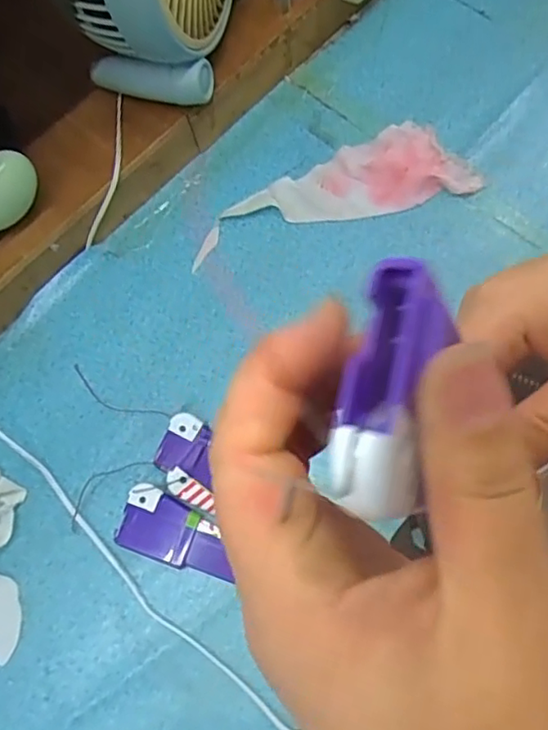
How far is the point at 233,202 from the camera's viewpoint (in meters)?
0.620

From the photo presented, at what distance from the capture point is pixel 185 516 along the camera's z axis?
21.04 inches

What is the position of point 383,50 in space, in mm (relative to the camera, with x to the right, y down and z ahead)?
(126, -363, 680)

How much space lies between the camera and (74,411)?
22.75 inches

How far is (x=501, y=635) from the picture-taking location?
0.118 meters

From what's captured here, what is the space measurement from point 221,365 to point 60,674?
0.278 metres

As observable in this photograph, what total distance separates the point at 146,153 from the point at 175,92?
0.062m

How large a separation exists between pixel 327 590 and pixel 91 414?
0.487 m

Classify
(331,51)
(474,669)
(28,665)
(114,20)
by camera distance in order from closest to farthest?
(474,669) < (114,20) < (28,665) < (331,51)

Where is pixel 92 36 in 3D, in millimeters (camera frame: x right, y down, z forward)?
(-156, -282, 515)

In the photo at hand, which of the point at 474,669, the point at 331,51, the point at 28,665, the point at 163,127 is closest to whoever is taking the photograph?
the point at 474,669

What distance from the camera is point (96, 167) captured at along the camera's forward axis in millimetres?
577

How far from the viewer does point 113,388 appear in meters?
0.582

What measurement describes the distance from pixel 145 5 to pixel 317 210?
0.784 feet

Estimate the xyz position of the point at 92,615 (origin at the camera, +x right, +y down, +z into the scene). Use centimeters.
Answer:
(-14.7, 20.3, 53.1)

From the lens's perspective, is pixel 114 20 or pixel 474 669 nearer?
pixel 474 669

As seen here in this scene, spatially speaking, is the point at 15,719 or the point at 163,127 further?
the point at 163,127

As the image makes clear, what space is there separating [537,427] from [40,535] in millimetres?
465

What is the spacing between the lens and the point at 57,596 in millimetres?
537

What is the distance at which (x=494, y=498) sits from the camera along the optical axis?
4.58 inches

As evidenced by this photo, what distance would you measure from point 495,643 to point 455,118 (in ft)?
2.047

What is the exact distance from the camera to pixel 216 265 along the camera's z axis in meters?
0.607

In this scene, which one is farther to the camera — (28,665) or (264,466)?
(28,665)
